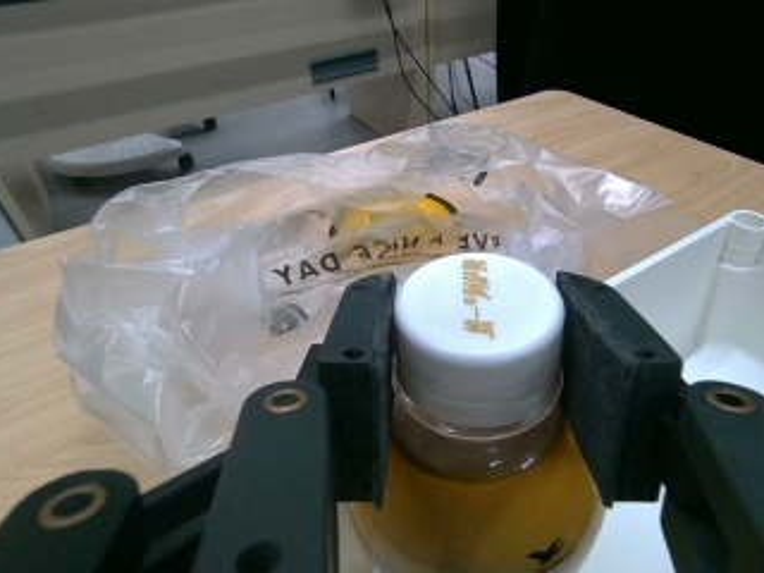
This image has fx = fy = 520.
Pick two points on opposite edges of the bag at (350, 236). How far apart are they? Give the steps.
Real span: about 28.1 cm
Edge pixels: (72, 368), (539, 148)
Apparent span = sqrt((539 - 72)^2 + (368 - 148)^2) = 516 px
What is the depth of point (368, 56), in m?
1.513
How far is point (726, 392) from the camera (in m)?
0.067
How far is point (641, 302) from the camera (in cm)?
24.3
